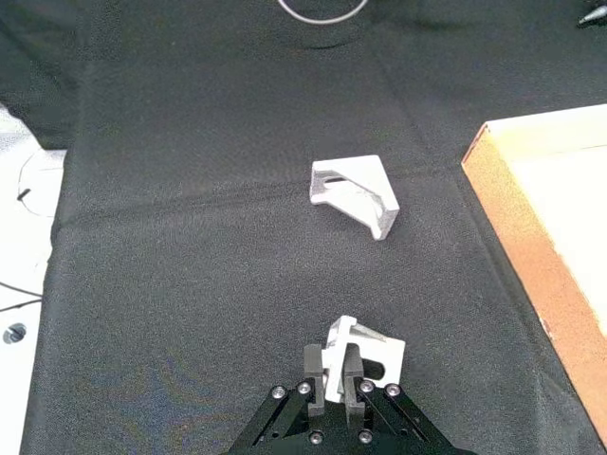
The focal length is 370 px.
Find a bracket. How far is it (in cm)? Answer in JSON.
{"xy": [353, 192], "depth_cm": 23.1}
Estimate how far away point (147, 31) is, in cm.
31.8
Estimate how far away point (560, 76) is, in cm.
31.3
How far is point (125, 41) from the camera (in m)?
0.311
